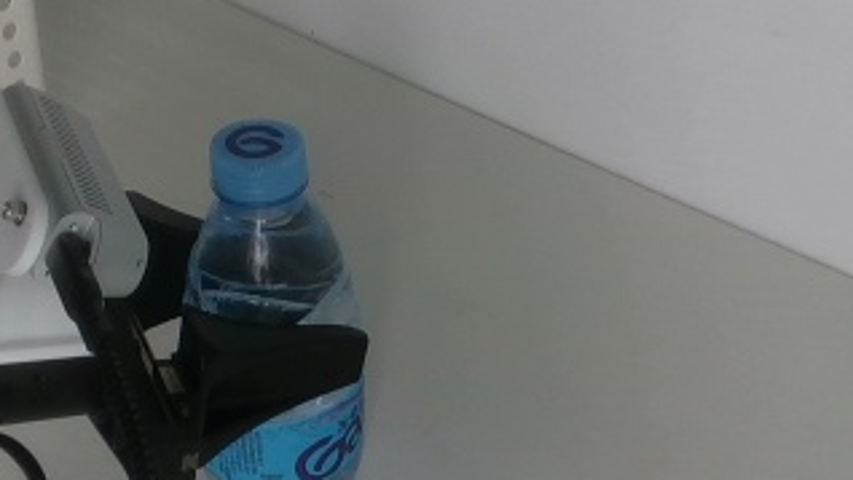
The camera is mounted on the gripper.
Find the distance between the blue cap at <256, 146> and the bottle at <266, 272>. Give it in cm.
4.3cm.
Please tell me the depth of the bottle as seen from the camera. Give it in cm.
41.6cm.
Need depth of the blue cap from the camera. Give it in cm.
40.8cm.
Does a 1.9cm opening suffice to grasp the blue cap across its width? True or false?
False.
